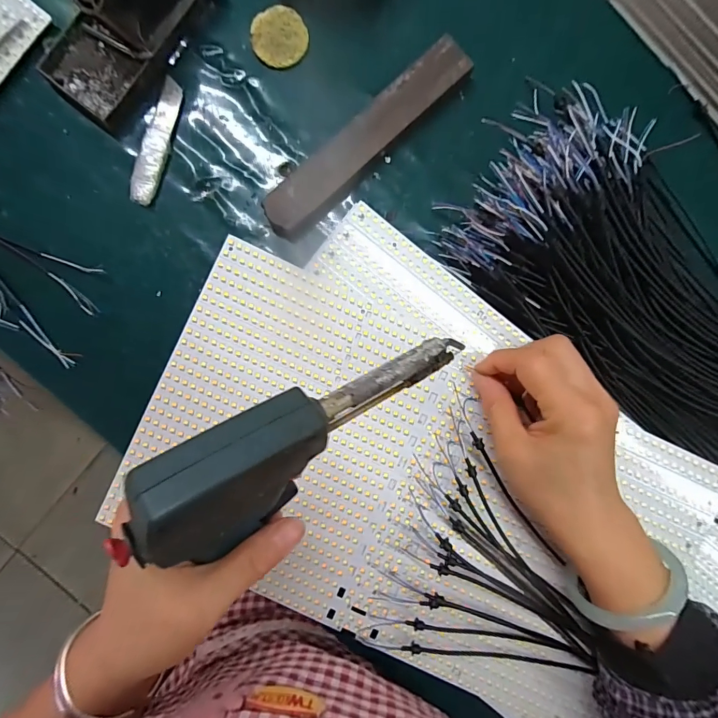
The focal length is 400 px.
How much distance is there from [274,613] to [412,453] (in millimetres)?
222

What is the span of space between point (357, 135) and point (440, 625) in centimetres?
38.5

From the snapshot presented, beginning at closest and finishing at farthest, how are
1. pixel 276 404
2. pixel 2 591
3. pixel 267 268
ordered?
pixel 276 404
pixel 267 268
pixel 2 591

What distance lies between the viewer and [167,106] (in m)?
0.328

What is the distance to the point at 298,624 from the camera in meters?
0.367

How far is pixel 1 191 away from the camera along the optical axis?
0.326 metres

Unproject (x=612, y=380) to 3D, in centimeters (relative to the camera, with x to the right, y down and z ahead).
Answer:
(20.2, 1.7, 31.9)

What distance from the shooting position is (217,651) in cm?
36.3

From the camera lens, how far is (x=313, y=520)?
30.2 cm

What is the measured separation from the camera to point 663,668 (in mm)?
226

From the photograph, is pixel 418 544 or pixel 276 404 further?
pixel 418 544

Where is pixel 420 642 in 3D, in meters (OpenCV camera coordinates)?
(0.047, 0.213, 0.301)

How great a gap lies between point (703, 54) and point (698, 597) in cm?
41.9

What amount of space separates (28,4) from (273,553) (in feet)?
1.499

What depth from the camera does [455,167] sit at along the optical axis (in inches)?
13.16

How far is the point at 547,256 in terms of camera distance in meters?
0.289

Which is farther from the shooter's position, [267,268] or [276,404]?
[267,268]

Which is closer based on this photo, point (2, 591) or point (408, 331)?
point (408, 331)

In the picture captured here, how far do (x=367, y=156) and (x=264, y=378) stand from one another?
194mm

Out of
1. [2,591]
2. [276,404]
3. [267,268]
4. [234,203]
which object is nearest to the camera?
[276,404]

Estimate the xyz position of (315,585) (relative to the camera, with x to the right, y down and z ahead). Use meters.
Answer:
(-0.033, 0.171, 0.303)

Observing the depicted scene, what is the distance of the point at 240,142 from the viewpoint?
0.330m

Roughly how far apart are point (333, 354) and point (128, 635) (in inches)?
7.81
